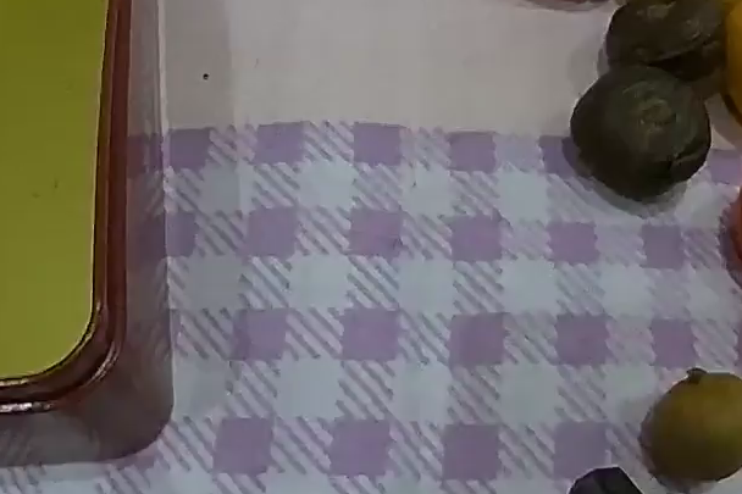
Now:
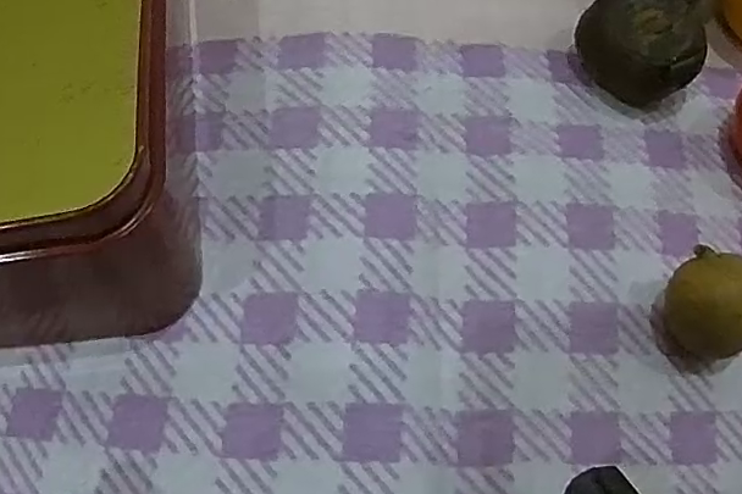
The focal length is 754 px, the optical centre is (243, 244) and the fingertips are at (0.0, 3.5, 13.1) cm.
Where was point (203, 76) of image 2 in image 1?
[173, 170]
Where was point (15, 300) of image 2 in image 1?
out of view
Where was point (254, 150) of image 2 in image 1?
[228, 257]
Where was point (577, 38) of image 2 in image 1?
[573, 124]
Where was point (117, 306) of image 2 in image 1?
[85, 435]
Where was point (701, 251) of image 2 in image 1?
[695, 374]
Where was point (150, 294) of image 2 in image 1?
[119, 424]
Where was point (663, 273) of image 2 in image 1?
[655, 389]
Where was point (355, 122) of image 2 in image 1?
[334, 227]
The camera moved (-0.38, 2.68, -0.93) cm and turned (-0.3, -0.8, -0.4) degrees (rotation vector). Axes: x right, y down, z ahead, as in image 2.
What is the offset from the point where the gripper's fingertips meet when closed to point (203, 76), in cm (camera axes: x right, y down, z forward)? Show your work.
Match in image 1: (173, 170)
Lens distortion: small
With the camera's turn undone = (173, 170) rotated by (0.3, 0.8, 0.4) degrees = (184, 166)
Shift in y = 166 − 76 = 90 px
Pixels from centre = 166 − 244 = -78 px
Depth = (focal length × move down − pixels from centre × move ahead) / shift = (754 × 2.68 − (-78) × (-0.93)) / 90 = (2020.72 − 72.54) / 90 = 1948.18 / 90 = 21.6 cm
Right of the camera = (x − centre x) × depth / focal length = (203 − 243) × 21.6 / 754 = -1.1 cm
Down from the camera = (y − centre y) × depth / focal length = (76 − 244) × 21.6 / 754 = -4.8 cm
Offset = (right, down, depth) − fingertips = (-1.1, -4.8, 21.6) − (0.0, 3.5, 13.1) = (-1.1, -8.3, 8.5) cm
Between the fingers? no
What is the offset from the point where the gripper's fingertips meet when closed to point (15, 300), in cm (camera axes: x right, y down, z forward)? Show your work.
Match in image 1: out of view, so can't triangulate
Depth ≈ 15.5 cm
Right of the camera ≈ -4.9 cm
Down from the camera ≈ 1.2 cm
Offset = (right, down, depth) − fingertips = (-4.9, 1.2, 15.5) − (0.0, 3.5, 13.1) = (-4.9, -2.3, 2.4) cm
Between the fingers? no
